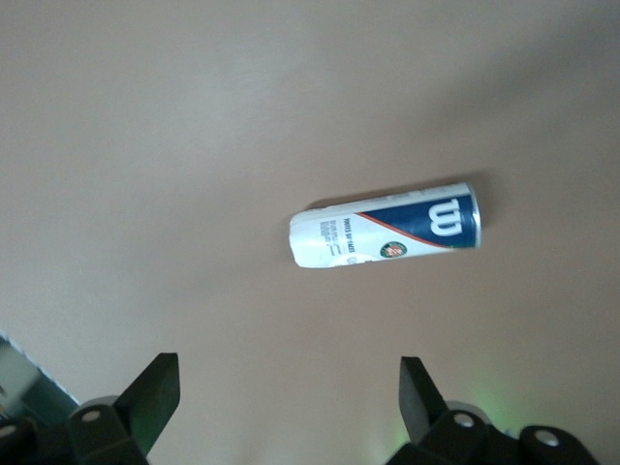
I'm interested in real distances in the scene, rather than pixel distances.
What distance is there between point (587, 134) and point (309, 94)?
0.999 feet

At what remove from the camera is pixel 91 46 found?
436 millimetres

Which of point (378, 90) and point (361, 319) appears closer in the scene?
point (378, 90)

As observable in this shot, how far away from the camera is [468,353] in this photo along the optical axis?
21.93 inches

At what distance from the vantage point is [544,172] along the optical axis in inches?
16.72

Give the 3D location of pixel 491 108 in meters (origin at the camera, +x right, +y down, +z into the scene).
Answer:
(0.193, -0.138, 0.403)

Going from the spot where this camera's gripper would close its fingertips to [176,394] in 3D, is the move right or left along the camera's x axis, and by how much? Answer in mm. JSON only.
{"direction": "left", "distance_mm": 46}

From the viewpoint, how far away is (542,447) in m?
0.092

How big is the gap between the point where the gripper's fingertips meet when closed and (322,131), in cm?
33.5

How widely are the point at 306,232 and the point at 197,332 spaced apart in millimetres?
307

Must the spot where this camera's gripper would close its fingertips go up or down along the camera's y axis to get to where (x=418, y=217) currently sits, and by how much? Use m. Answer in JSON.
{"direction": "up", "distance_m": 0.083}

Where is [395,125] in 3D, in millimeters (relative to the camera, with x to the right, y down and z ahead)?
(94, -127, 427)

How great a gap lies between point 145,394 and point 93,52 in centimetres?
46.3

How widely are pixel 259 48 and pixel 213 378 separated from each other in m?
0.539

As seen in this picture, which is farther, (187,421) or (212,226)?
(187,421)

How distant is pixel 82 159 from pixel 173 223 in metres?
0.146

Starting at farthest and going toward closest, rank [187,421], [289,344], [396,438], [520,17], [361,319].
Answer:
[187,421]
[396,438]
[289,344]
[361,319]
[520,17]

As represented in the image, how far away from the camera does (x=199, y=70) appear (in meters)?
0.430

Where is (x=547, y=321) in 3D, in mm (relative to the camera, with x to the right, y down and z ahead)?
(322, 116, 511)

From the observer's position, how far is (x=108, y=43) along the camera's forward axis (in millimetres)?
431

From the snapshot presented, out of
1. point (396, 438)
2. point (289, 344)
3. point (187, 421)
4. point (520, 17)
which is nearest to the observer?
point (520, 17)

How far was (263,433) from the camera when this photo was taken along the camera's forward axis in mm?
716

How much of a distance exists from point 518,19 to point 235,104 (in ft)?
1.008

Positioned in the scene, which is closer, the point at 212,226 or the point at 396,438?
the point at 212,226

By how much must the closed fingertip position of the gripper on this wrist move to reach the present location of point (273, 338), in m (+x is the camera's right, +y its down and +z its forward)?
(-0.053, 0.101, 0.438)

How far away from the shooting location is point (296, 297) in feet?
1.831

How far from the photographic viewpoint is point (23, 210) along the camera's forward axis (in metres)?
0.560
